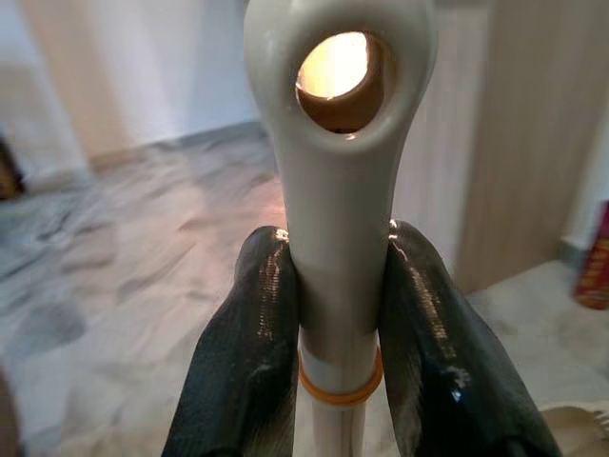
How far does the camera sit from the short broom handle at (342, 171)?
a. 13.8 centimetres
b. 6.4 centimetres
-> b. 6.4 centimetres
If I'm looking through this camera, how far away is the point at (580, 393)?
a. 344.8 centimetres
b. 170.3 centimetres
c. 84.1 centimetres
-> c. 84.1 centimetres
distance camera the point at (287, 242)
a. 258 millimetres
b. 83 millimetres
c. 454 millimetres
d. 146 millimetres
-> b. 83 millimetres
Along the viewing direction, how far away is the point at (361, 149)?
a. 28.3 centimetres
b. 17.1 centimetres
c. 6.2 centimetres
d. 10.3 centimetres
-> c. 6.2 centimetres
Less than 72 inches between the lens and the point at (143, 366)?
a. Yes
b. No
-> a. Yes
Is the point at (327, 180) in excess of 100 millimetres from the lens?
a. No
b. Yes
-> a. No
